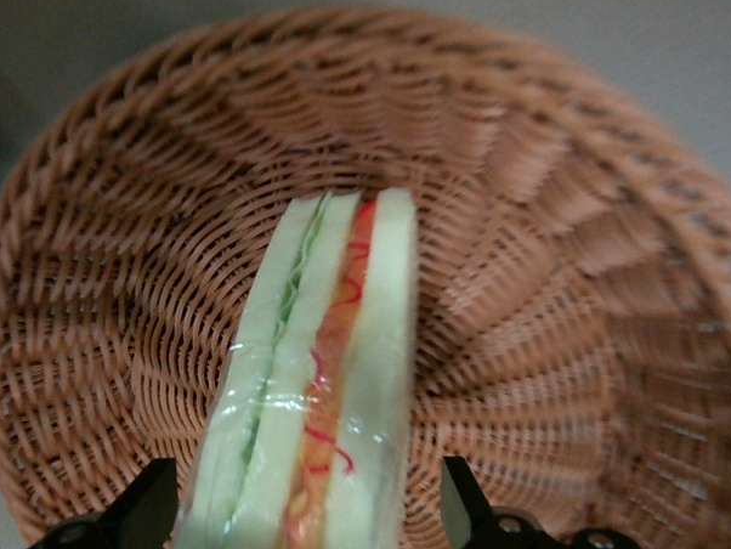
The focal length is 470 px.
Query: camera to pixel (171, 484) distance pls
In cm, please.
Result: 14.7
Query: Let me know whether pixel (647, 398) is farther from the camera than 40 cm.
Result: No
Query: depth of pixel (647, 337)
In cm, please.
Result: 16.4
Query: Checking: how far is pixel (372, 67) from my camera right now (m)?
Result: 0.139
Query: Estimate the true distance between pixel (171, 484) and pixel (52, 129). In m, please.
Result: 0.119
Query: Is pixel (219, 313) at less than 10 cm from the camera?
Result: No
